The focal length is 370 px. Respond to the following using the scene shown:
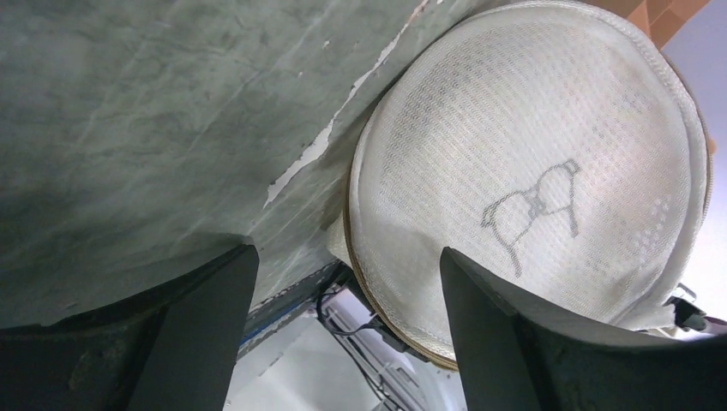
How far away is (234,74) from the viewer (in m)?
0.073

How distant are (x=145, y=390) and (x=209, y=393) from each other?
34 mm

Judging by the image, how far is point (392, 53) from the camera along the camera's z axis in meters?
0.121

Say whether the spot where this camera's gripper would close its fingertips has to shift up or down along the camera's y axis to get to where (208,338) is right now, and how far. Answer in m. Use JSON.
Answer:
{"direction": "down", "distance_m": 0.019}

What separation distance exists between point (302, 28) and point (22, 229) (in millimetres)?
63

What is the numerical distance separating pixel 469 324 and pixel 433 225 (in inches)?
2.20

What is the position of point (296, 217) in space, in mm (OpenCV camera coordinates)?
(-31, 4, 174)

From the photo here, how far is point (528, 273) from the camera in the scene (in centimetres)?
16.3

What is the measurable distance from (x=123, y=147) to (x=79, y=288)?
0.044 meters

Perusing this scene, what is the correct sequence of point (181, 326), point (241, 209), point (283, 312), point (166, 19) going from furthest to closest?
point (283, 312) > point (241, 209) > point (181, 326) > point (166, 19)

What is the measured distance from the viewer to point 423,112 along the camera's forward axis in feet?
0.478

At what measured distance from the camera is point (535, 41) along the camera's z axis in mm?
144

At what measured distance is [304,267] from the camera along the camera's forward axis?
28.8cm

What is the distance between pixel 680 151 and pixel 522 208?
69 millimetres

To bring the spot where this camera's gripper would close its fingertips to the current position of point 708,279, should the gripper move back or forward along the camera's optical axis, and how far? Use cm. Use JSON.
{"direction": "forward", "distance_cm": 47.3}

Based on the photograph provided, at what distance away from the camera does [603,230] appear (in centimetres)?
16.3

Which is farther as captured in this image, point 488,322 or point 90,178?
point 488,322

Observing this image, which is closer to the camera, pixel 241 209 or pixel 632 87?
pixel 241 209

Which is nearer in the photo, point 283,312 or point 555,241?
point 555,241

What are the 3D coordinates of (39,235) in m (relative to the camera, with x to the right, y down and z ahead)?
(-0.058, 0.005, 0.066)

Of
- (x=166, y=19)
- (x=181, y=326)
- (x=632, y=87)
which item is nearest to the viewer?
(x=166, y=19)

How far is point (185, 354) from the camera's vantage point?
8.9 centimetres

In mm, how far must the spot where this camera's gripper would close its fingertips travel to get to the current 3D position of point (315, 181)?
33

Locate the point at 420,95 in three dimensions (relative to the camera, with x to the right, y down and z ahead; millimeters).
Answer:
(23, -44, 144)

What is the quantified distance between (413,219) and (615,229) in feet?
0.300

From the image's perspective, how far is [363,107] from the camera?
13.7cm

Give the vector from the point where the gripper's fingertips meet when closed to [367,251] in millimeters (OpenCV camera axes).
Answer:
(8, 1, 5)
